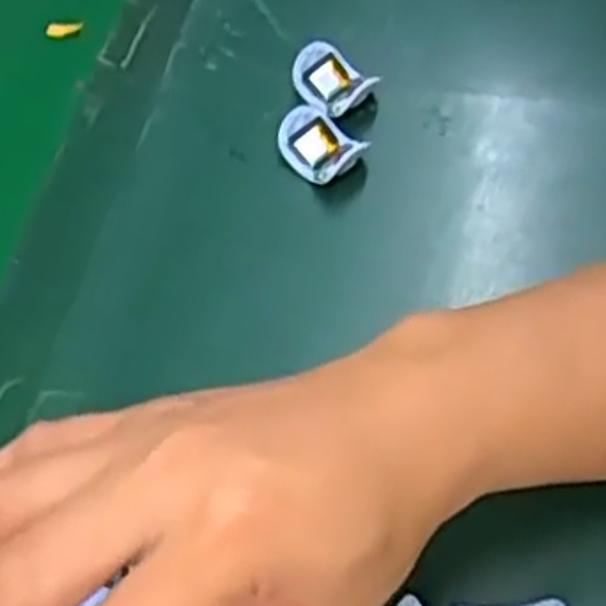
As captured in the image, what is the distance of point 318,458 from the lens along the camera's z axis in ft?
0.96

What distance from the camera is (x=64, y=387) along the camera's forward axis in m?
0.44

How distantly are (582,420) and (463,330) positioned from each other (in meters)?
0.05

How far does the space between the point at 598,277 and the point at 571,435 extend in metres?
0.06

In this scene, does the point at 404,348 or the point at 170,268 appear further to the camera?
the point at 170,268

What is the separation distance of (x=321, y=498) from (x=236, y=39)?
33.1 centimetres

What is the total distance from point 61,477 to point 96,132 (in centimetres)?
26.8

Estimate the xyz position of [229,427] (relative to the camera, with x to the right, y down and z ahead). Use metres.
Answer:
(-0.021, 0.035, 0.294)

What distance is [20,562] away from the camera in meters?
0.27

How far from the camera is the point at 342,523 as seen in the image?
28.5cm

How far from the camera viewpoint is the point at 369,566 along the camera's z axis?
11.45 inches

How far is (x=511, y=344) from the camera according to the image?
1.084 feet

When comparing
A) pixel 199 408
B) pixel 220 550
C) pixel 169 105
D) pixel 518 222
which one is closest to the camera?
pixel 220 550

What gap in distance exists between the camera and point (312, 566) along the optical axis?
0.910 ft

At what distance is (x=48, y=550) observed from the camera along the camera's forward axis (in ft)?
0.89

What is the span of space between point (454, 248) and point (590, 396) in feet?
0.49

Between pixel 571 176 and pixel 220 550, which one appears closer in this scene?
pixel 220 550

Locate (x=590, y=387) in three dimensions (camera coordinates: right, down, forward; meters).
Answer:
(0.091, 0.026, 0.330)

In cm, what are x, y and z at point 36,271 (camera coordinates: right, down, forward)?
(-12.2, -1.5, 47.1)

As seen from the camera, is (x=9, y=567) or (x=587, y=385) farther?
(x=587, y=385)

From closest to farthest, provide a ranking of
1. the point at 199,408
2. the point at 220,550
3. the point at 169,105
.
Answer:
the point at 220,550 → the point at 199,408 → the point at 169,105

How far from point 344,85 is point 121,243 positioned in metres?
0.14

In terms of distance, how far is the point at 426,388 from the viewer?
316 millimetres
